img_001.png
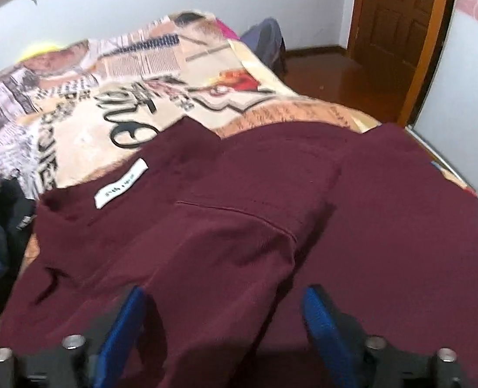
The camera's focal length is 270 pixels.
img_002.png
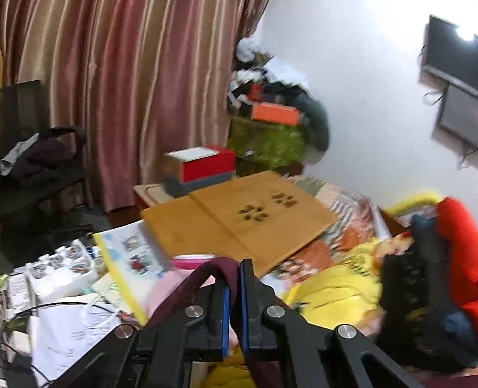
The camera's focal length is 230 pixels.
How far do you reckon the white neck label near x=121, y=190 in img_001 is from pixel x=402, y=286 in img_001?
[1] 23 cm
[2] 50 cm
[1] 23 cm
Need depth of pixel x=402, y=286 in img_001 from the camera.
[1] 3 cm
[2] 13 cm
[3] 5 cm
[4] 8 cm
[2] 13 cm
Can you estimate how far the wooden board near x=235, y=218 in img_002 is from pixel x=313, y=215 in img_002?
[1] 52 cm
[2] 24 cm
[2] 24 cm
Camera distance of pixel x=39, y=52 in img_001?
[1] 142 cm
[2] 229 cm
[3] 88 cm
[3] 88 cm
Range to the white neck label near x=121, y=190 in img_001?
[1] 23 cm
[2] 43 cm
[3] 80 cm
[1] 23 cm
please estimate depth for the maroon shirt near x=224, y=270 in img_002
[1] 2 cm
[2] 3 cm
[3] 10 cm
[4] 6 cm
[3] 10 cm
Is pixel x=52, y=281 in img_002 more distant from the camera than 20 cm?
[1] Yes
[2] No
[1] Yes
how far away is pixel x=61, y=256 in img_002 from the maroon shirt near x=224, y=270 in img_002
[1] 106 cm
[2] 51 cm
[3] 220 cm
[2] 51 cm
